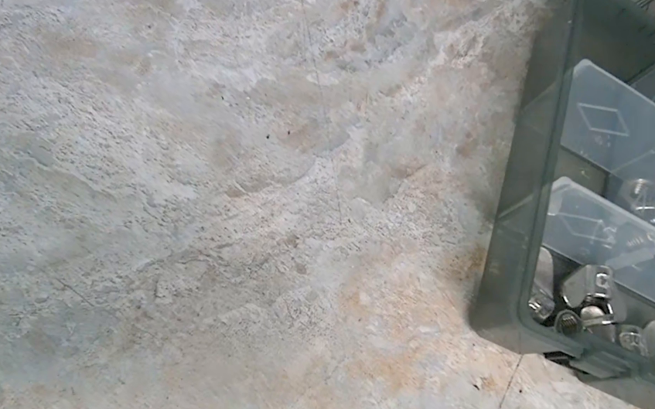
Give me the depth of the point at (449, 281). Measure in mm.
270mm
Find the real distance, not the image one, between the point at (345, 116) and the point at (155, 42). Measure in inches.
3.8in
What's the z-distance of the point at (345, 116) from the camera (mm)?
282mm
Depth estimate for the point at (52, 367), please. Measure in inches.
8.1in
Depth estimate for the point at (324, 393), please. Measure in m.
0.232m
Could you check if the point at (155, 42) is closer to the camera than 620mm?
Yes
